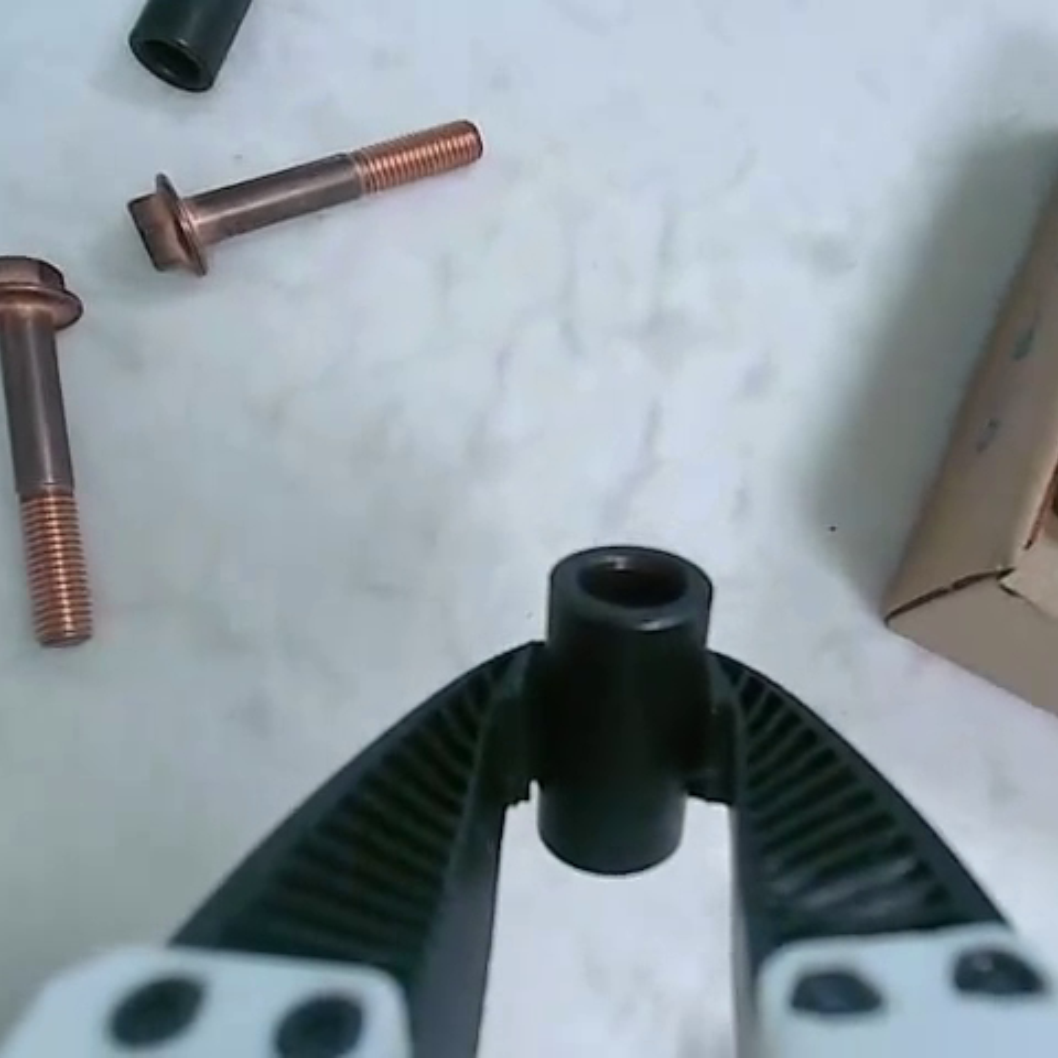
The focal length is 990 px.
### Tell me if the sleeve would slide into a 0.46 inches opening without touching the sides. Yes or no?
No.

### Determine the length of the sleeve. [inches] Just the number.
1.7

### distance camera the sleeve
[inches] Just the number.
4.7

